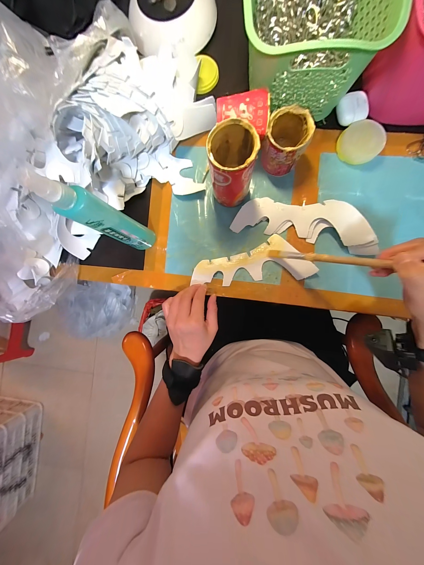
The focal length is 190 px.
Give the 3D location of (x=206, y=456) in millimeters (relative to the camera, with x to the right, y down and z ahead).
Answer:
(-5, 181, 198)

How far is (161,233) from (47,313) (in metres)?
1.310

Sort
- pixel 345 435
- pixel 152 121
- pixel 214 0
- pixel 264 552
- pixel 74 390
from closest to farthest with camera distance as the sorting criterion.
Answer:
pixel 264 552
pixel 345 435
pixel 152 121
pixel 214 0
pixel 74 390

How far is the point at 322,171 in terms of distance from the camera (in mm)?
346

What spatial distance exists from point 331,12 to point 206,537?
68.4cm

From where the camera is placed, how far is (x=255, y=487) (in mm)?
170

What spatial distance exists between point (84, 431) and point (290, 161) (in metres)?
1.603

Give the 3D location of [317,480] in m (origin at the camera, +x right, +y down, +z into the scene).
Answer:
(0.094, 0.177, 0.170)

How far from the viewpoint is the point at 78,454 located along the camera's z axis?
3.607ft

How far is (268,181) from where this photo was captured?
35.5cm

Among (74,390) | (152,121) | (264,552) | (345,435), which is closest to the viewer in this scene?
(264,552)

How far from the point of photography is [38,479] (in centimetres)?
106.0

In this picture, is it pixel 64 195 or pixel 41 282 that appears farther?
pixel 41 282

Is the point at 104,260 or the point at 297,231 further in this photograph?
the point at 104,260

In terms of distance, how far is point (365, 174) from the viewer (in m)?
0.341

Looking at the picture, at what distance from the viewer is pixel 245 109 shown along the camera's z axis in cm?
27.6

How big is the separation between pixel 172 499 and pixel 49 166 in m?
0.460

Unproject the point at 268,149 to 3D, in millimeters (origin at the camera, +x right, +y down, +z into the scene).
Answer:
(89, -211, 302)

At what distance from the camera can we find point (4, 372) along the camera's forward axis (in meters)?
1.193

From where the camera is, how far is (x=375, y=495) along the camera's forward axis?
0.515 feet

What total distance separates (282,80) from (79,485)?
1.835 meters

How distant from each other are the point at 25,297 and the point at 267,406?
0.485 m

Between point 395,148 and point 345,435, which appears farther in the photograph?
point 395,148
